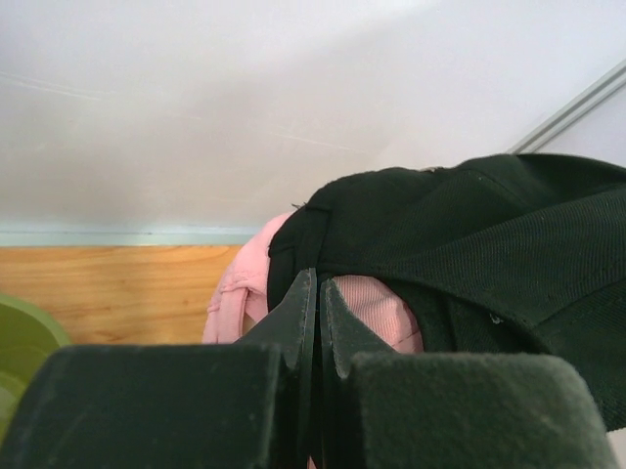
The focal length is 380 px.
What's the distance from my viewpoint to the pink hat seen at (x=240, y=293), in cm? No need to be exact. About 18 cm.
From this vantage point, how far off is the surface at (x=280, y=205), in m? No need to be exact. About 0.67 m.
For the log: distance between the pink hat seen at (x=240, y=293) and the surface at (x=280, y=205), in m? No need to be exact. About 0.50 m.
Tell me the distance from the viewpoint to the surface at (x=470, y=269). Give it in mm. About 137 mm.
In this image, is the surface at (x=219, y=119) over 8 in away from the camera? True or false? True.
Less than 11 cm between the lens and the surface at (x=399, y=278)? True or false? False.
